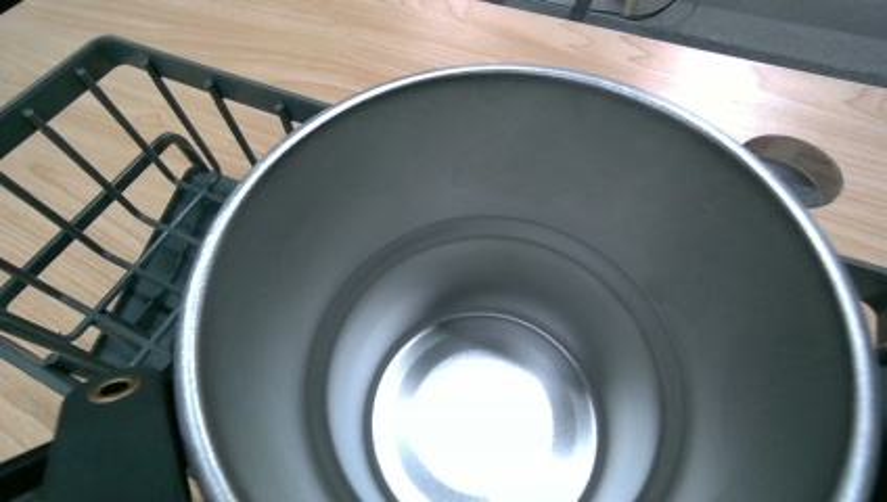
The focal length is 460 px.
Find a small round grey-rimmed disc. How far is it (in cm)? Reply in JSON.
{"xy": [795, 166], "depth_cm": 25.0}
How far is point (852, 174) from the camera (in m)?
0.230
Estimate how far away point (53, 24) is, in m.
0.346
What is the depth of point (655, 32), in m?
1.297
